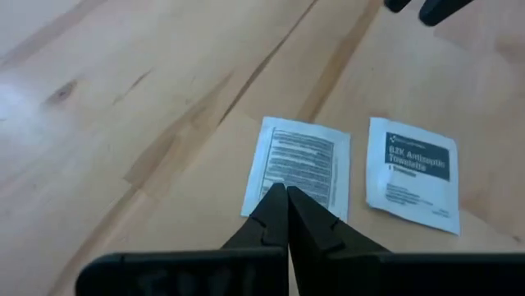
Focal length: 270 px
Query: Before I do anything, I need to know how wide the white square packet located at (413, 154) is.
A: 3.5cm B: 5.1cm
Result: B
